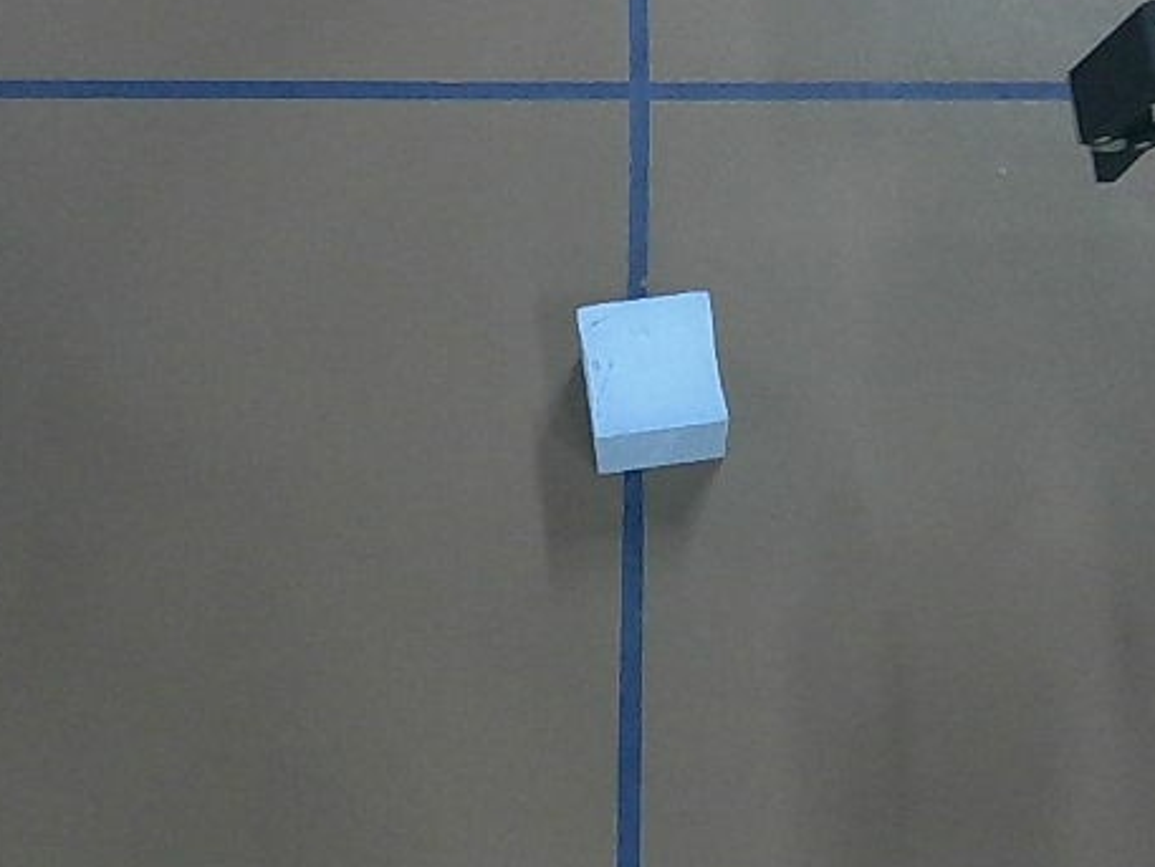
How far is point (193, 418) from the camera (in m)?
0.834
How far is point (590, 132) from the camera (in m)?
0.891
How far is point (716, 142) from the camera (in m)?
0.892
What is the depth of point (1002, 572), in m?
0.814
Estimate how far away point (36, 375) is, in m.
0.844
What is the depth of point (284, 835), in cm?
76.8
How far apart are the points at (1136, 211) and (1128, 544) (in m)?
0.170
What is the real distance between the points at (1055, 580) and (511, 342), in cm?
27.9
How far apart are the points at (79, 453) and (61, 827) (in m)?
0.169
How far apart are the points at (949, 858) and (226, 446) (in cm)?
37.8
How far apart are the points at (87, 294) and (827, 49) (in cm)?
38.8
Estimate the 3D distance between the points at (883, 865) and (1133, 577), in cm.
17.6
